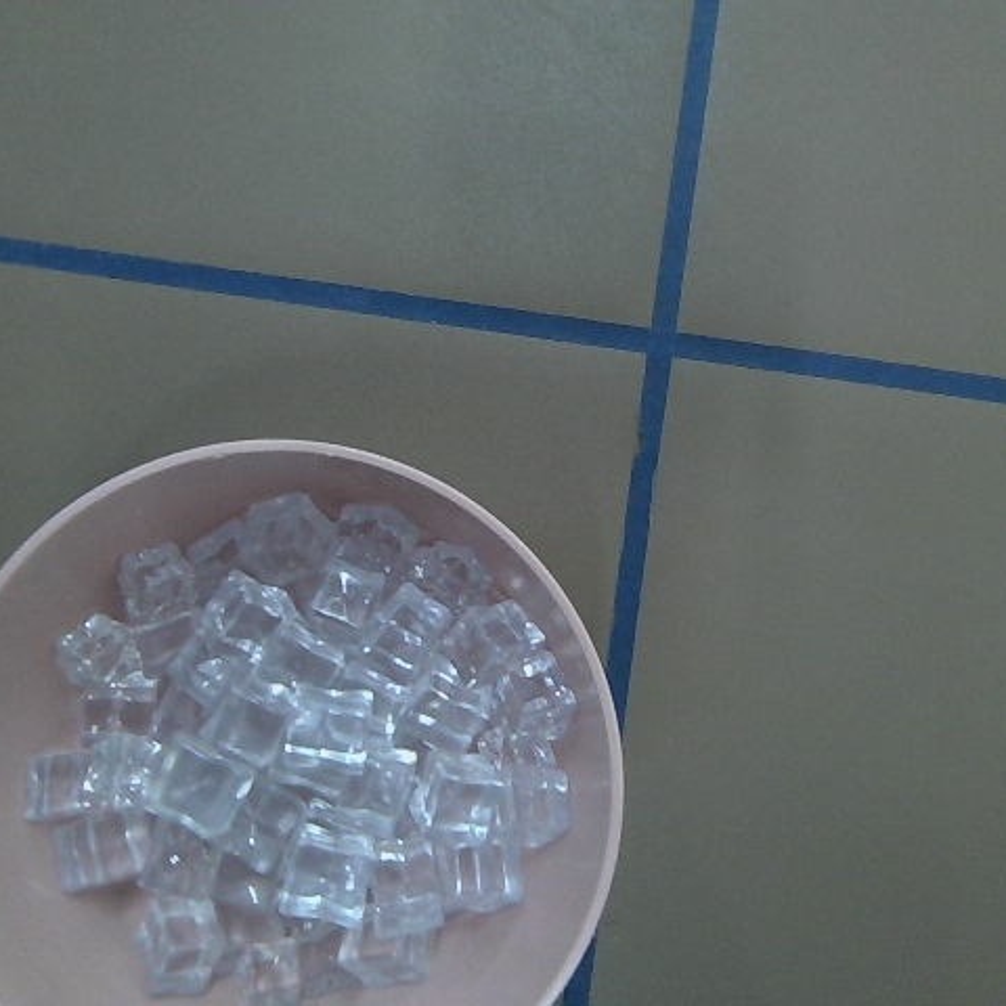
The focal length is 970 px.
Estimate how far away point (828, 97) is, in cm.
39.0
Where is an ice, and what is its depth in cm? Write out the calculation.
Location: (183, 933)
Edges: (139, 946), (223, 946)
Apparent size = 223 − 139 = 84 px
Physical size ≈ 2.7 cm
Depth = focal length × physical size / apparent size = 970 × 2.7 / 84 = 31.2 cm
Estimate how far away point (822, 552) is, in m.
0.384
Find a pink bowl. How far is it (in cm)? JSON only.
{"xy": [34, 944], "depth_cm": 29.9}
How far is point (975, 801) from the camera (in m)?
0.383
